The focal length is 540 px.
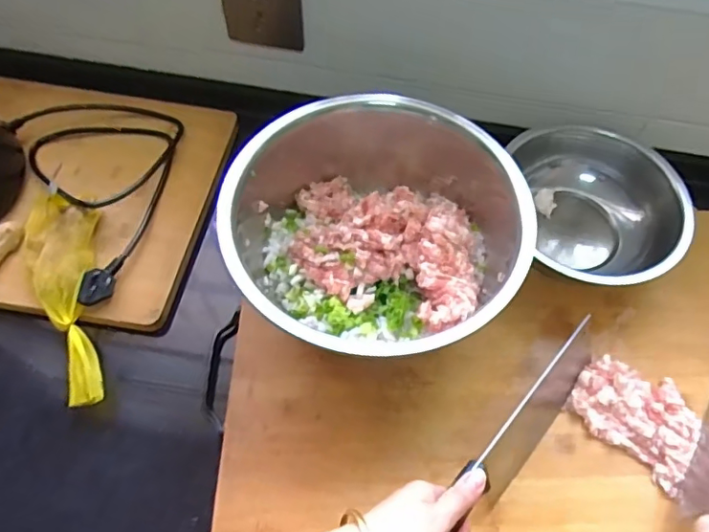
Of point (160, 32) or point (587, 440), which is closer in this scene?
point (587, 440)

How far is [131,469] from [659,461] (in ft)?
1.565

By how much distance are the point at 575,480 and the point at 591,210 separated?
302mm

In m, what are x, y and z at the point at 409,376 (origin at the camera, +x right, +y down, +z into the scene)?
(0.053, 0.107, 0.514)

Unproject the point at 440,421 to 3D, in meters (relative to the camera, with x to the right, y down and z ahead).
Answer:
(0.081, 0.145, 0.494)

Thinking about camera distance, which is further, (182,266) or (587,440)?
(182,266)

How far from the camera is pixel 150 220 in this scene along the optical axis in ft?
2.033

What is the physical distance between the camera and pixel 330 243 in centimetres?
52.9

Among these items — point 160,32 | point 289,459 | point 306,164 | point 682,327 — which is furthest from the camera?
point 160,32

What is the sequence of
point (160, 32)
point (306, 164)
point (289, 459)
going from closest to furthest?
point (289, 459) → point (306, 164) → point (160, 32)

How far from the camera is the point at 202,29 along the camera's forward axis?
89.8 centimetres

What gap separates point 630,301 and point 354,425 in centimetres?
31.9

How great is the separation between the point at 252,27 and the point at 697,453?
2.045 ft

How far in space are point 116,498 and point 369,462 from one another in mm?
226

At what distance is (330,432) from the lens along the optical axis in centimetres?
49.1

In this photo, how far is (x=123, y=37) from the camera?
0.884m

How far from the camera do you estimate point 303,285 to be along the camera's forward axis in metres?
0.529

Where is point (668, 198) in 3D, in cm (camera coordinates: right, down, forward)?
(33.1, -7.1, 54.1)

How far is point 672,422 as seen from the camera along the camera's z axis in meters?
0.469

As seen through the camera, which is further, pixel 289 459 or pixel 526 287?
pixel 526 287

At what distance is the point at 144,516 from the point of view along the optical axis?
0.481m

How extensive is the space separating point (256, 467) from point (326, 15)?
0.631 m

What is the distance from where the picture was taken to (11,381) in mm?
547
